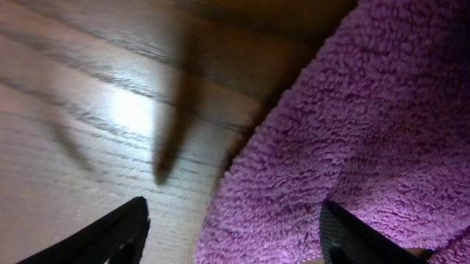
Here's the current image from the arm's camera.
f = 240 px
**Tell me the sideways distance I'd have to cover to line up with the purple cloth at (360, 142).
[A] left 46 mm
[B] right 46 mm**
[B] right 46 mm

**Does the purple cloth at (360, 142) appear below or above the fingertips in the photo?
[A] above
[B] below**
[A] above

